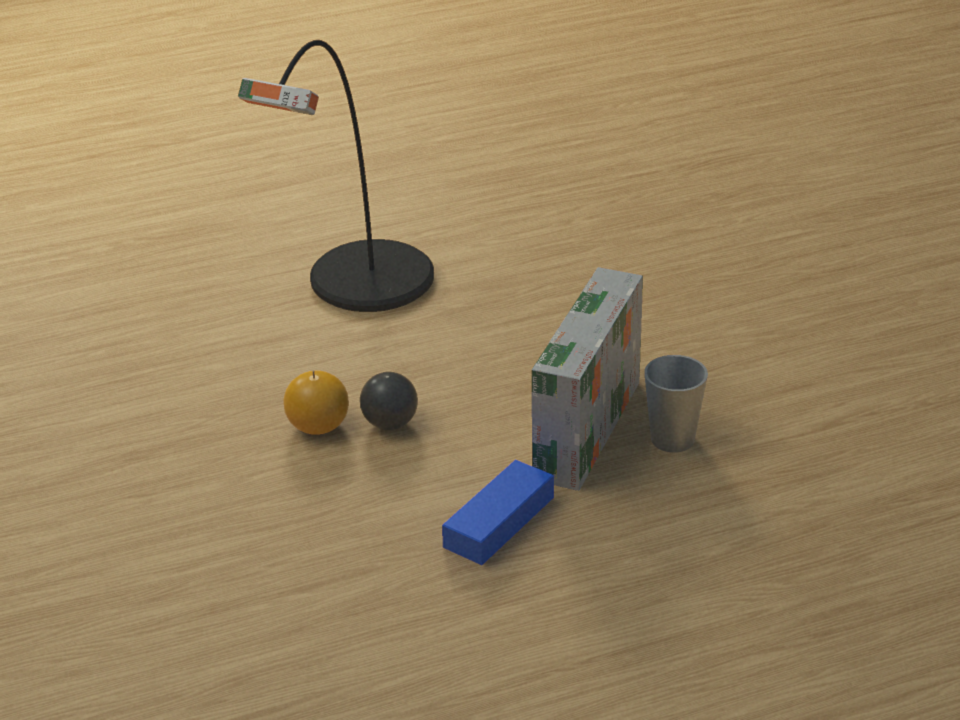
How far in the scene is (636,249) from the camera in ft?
8.22

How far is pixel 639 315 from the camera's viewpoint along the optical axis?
7.137 feet

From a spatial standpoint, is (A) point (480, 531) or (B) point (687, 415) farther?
(B) point (687, 415)

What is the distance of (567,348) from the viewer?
6.662 ft

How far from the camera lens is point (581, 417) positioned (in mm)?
2017

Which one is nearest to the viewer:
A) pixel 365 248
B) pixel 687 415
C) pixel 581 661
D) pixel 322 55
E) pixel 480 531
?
pixel 581 661

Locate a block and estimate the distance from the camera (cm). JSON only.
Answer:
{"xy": [498, 512], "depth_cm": 198.8}

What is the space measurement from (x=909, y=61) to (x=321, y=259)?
1.11 meters

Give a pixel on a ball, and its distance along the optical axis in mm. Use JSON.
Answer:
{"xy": [388, 400], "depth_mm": 2129}

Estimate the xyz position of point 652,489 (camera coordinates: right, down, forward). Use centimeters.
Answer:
(19.7, 14.8, 207.0)

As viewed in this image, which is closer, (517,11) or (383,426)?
(383,426)

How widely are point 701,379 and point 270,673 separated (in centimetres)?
61.7

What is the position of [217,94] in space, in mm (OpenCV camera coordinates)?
(-425, -430, 2930)

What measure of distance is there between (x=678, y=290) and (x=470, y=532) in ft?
1.97

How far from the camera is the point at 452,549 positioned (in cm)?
198.4

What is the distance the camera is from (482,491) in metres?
2.02

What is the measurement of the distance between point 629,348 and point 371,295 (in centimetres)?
40.1

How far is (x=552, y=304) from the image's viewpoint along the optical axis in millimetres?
2394

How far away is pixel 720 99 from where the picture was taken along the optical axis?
2.88m
